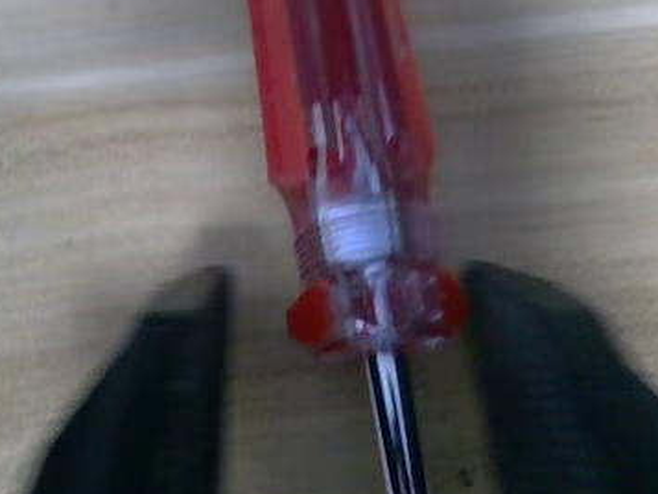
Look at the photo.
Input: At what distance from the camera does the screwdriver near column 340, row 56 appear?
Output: Around 0.099 m.
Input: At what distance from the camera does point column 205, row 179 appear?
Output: Around 0.115 m.
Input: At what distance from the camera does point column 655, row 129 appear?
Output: Around 0.116 m.
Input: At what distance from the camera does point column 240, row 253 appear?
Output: Around 0.112 m.
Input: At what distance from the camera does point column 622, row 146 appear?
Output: Around 0.116 m.
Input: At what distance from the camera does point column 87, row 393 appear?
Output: Around 0.075 m.
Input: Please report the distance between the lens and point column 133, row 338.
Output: Around 0.084 m.
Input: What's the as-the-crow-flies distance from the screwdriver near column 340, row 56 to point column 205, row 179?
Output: Around 0.031 m.
